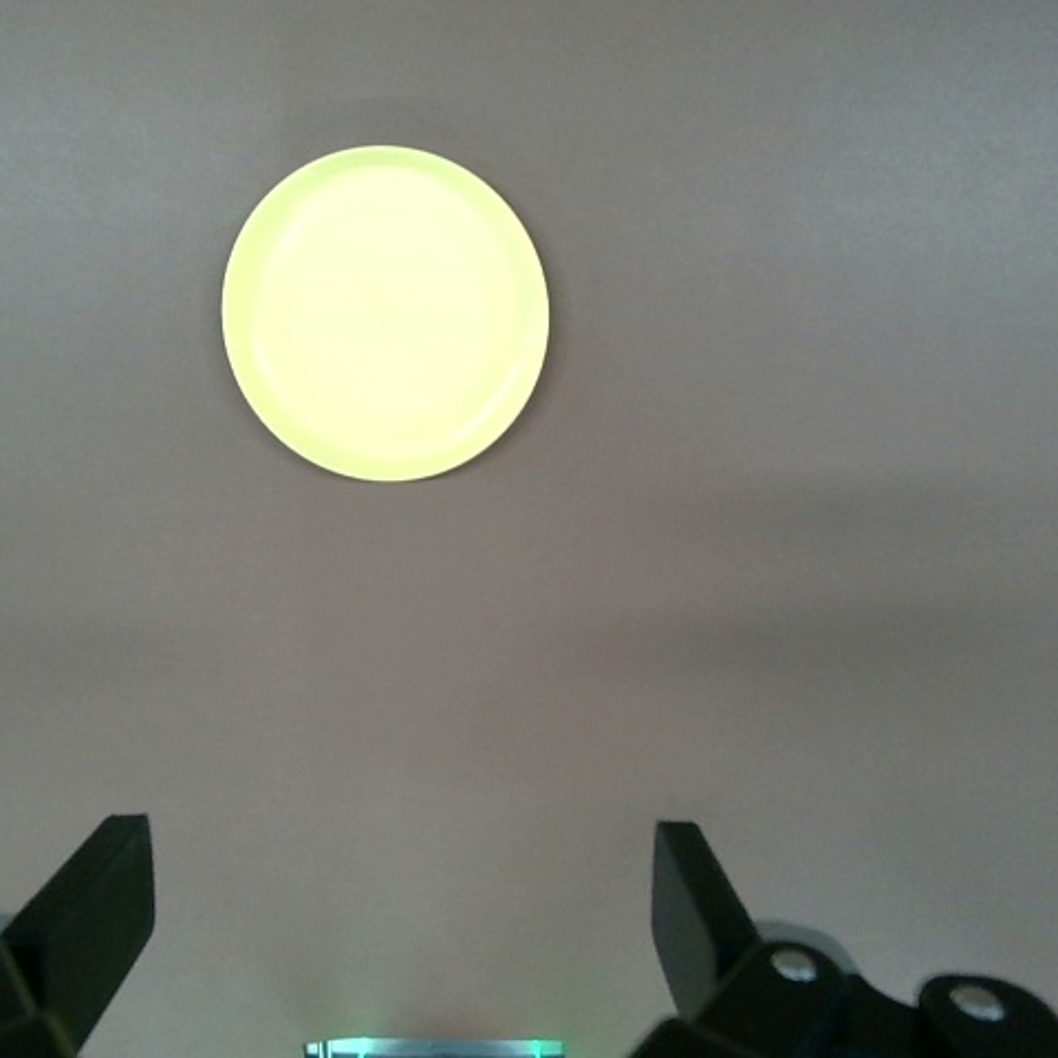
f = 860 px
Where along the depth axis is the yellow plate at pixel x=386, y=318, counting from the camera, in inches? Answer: That's 19.5 in.
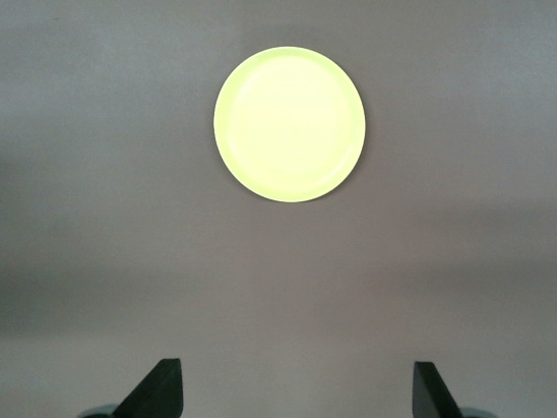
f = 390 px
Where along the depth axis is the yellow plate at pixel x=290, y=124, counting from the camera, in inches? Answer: That's 19.5 in.
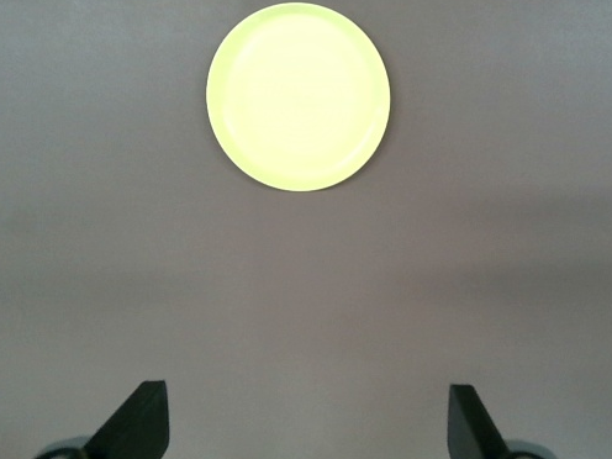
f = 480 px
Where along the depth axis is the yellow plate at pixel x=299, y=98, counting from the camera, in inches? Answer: That's 19.5 in.
